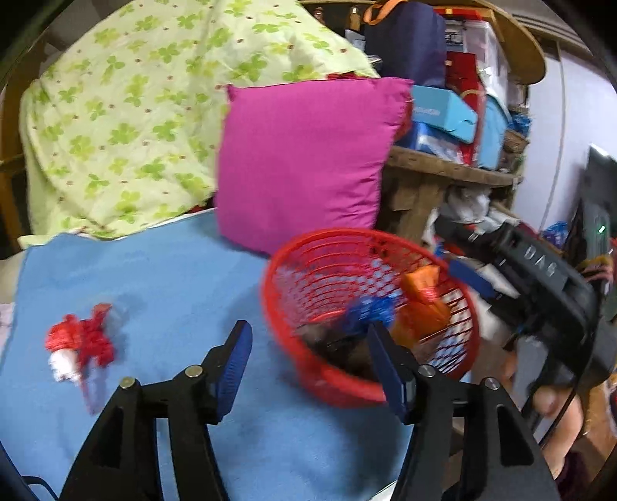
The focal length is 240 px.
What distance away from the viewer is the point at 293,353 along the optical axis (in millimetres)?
166

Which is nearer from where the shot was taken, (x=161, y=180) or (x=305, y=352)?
(x=305, y=352)

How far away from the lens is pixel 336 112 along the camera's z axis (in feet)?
1.022

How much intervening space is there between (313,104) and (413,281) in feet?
1.030

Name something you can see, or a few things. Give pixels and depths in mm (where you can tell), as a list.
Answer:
- blue bed cover (162,278): 415 mm
- orange packet (422,305): 209 mm
- pink pillow (305,162): 349 mm
- blue wrapper (370,312)
- red basket (309,247): 302 mm

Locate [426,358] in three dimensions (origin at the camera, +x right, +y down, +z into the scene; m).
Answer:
(0.120, 0.095, 0.207)

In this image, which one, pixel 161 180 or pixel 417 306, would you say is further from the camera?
pixel 161 180

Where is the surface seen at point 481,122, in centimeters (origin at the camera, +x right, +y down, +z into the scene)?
(58.3, -48.2, 52.8)

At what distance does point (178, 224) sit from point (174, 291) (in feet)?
1.146

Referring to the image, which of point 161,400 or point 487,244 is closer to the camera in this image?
point 161,400

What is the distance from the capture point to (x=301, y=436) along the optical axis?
21.7 cm

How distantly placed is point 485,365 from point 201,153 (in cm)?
118.7

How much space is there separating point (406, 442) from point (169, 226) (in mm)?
763

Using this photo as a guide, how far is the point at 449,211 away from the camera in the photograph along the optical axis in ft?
3.472

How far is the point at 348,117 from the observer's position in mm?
308

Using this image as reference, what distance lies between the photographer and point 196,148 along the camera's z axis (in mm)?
760

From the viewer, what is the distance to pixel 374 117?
11.75 inches

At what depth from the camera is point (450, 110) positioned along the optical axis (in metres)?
0.411
